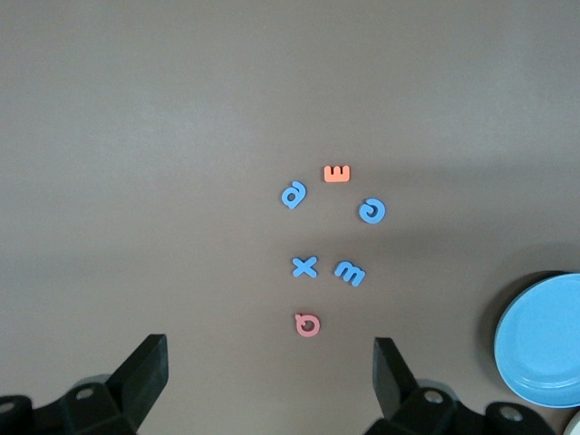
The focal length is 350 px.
Shift needed to aim at the curled blue letter near (294, 194), excluding any forward motion, in centimetres?
Right by 1.3 centimeters and up by 7.1 centimeters.
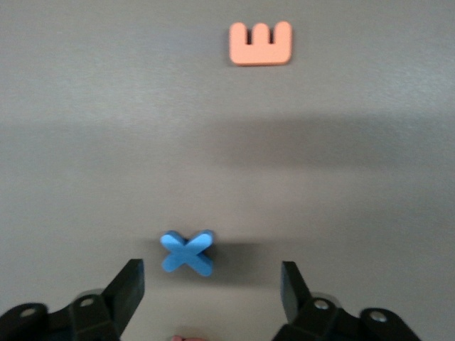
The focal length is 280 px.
Shift needed to aim at the blue cross-shaped letter, excluding any forward motion, in centimetres?
Left by 1.7 centimeters and up by 1.2 centimeters.
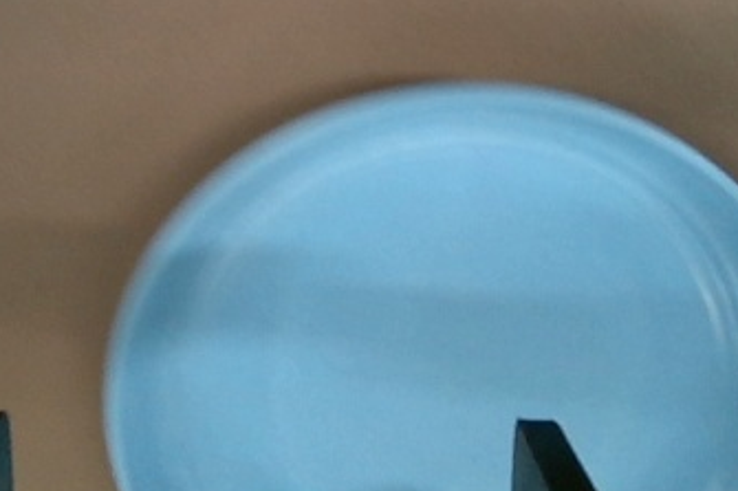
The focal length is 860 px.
Shift needed to aim at the blue plate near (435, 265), excluding any forward motion, in centimetres?
Right by 4.4 centimeters and up by 1.8 centimeters.
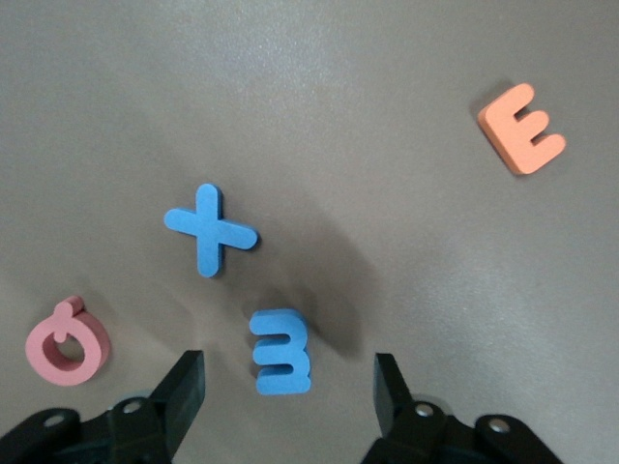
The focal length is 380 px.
Shift needed to aim at the blue cross-shaped letter near (214, 232), excluding any forward motion, in centimetres?
Left by 2.9 centimeters and up by 6.5 centimeters.
